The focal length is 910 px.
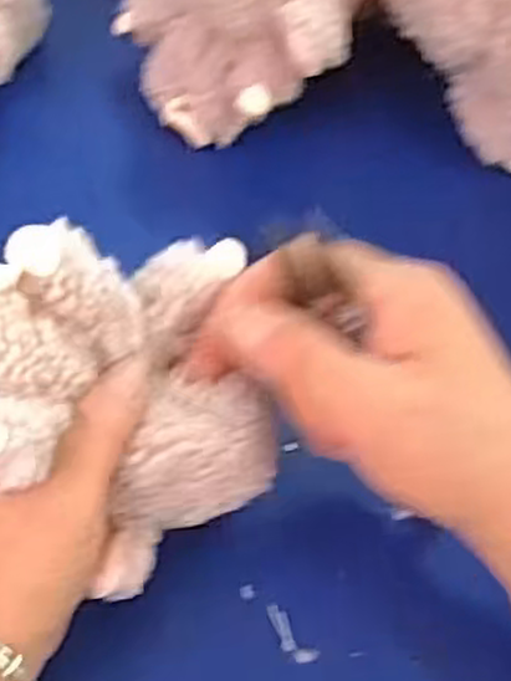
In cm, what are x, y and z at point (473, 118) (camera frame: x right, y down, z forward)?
(10.2, -10.2, 47.5)

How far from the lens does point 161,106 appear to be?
48.8cm

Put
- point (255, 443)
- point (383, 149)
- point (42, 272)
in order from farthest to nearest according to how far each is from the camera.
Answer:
point (383, 149) > point (255, 443) > point (42, 272)

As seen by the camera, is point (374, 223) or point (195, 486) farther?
point (374, 223)

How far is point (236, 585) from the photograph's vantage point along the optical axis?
14.66 inches

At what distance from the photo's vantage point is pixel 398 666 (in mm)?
354

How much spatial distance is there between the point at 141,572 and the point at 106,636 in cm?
5.1

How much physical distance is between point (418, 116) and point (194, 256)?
207 millimetres

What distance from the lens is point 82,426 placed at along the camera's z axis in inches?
11.71

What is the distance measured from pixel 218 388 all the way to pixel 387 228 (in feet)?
0.700

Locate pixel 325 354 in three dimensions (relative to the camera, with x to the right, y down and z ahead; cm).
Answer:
(2.2, 0.6, 30.7)

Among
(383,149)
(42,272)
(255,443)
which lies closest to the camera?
(42,272)

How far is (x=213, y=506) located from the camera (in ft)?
1.117

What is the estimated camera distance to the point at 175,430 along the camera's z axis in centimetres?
31.4

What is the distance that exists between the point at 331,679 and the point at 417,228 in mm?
252

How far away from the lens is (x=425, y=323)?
30.6 cm

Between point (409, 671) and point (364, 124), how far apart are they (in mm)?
279

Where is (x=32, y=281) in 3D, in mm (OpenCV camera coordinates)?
(-72, -19, 298)

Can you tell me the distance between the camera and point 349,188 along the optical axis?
0.510 m

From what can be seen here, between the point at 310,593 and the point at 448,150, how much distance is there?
24.4 cm

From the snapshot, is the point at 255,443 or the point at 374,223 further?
the point at 374,223

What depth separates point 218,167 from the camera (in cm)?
50.2

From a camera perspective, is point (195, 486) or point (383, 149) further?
point (383, 149)
